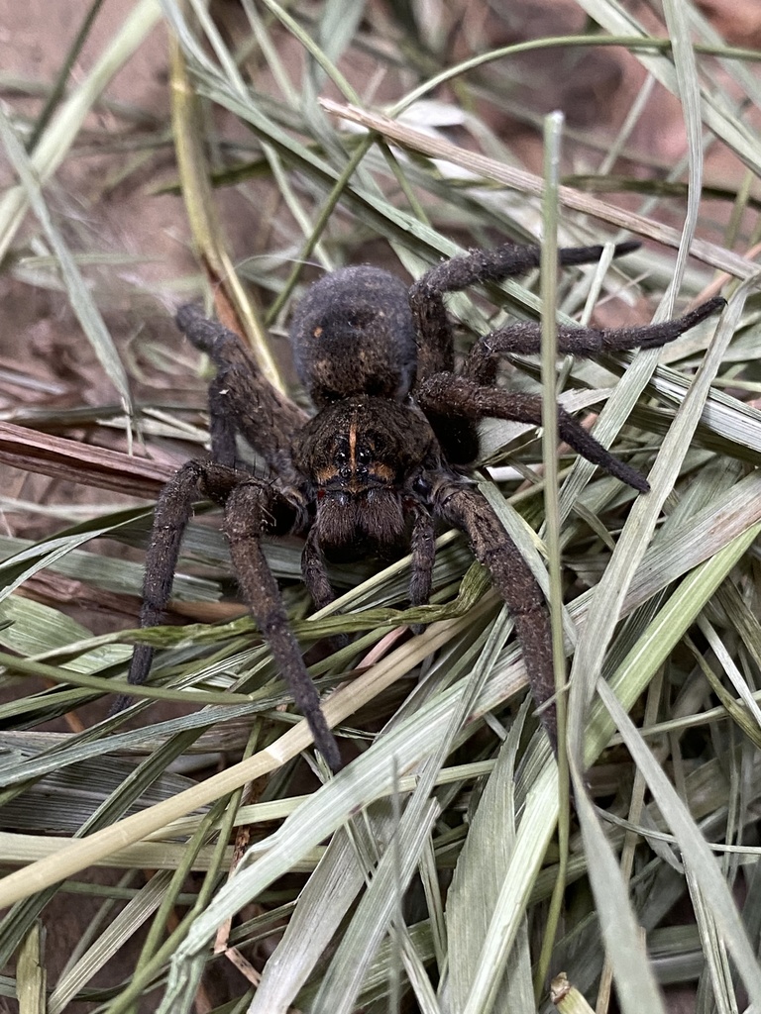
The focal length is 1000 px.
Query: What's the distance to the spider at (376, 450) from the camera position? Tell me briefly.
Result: Somewhere near 0.090 meters.
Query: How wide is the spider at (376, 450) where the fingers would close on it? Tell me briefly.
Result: 0.058 meters, roughly.
